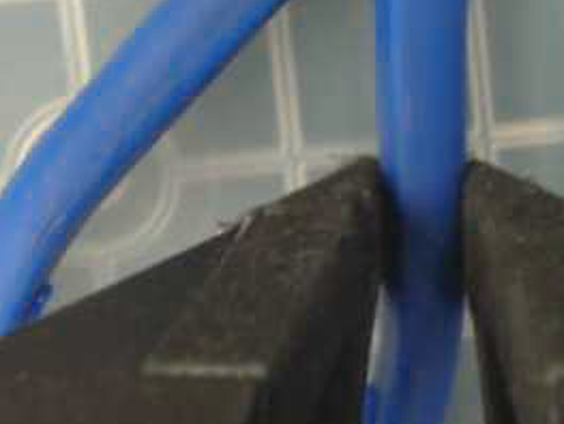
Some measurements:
How much distance separates the camera from point (x=224, y=273)? about 11 cm
Give an estimate of the distance between point (x=502, y=95) and point (x=116, y=120). about 6 cm
Could you check which is nearer to the camera, point (x=149, y=388) or point (x=414, y=373)? point (x=149, y=388)
For this image, determine the depth of point (x=116, y=120). about 15 cm
depth of point (x=307, y=135) about 18 cm
